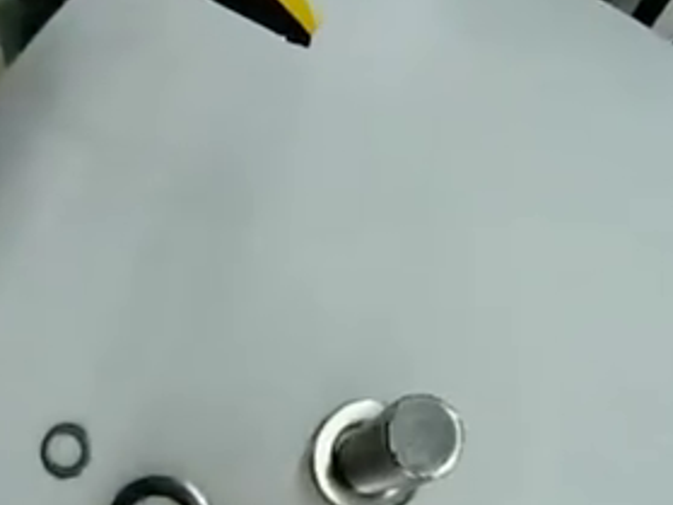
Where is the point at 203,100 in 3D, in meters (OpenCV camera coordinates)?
(-0.057, -0.071, 0.222)

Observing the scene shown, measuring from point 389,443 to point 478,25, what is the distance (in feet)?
0.905

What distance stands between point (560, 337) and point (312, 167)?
0.395ft

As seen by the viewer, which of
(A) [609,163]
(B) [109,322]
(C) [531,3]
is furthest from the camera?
(C) [531,3]

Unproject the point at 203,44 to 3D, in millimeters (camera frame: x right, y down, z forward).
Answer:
(-62, -109, 242)

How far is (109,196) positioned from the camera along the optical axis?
191 millimetres

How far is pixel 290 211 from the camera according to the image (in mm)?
198

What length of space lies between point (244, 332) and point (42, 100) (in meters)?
0.158

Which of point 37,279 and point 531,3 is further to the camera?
point 531,3

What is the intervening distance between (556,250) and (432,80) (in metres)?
0.103

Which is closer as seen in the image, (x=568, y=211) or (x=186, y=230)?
(x=186, y=230)

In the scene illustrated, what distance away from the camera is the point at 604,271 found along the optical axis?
0.214 meters

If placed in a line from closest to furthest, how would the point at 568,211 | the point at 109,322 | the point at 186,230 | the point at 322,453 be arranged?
1. the point at 322,453
2. the point at 109,322
3. the point at 186,230
4. the point at 568,211

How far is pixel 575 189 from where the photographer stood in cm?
23.4

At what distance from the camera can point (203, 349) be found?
0.546ft

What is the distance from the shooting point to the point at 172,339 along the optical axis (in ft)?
0.546

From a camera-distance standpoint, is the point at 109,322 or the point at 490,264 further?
the point at 490,264

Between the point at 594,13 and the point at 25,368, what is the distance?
44.1 cm

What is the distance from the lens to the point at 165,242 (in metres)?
0.184

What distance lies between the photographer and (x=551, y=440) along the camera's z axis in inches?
6.75

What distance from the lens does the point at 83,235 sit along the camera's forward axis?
0.594 ft

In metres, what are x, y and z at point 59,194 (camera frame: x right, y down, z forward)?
(-0.110, -0.029, 0.189)

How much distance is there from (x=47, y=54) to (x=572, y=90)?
29.0 cm
